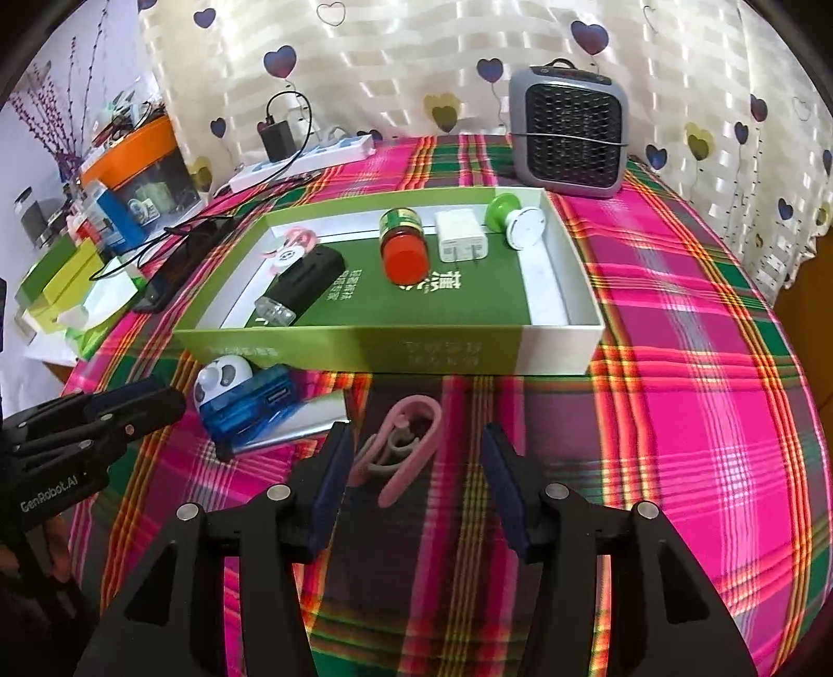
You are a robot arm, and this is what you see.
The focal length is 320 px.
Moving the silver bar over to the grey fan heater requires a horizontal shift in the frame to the right.
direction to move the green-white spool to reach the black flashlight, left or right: left
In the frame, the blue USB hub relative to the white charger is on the left.
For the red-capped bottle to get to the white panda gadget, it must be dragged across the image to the left.
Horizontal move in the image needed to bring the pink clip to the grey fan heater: right.
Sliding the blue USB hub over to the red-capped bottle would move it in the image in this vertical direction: up.
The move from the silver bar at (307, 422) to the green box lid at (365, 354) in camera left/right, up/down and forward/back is 27 millimetres to the right, 32 millimetres up and 10 millimetres forward.
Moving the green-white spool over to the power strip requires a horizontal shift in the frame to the left.
